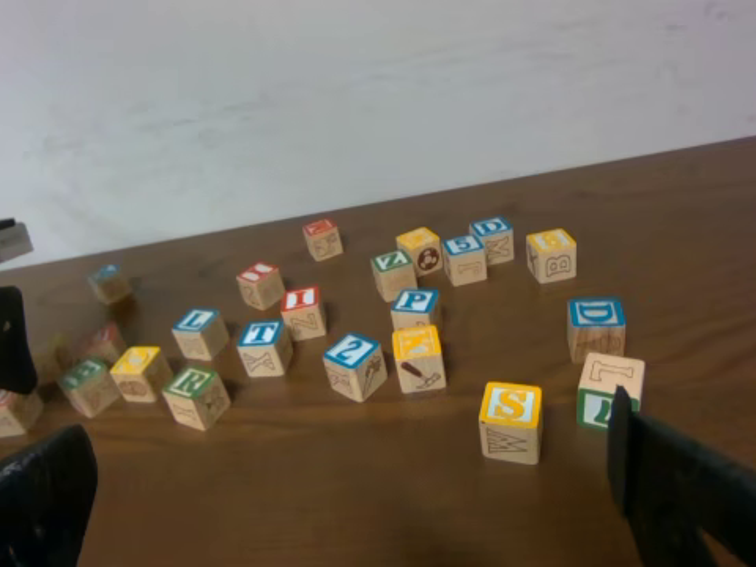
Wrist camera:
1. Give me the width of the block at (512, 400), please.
1.2 inches
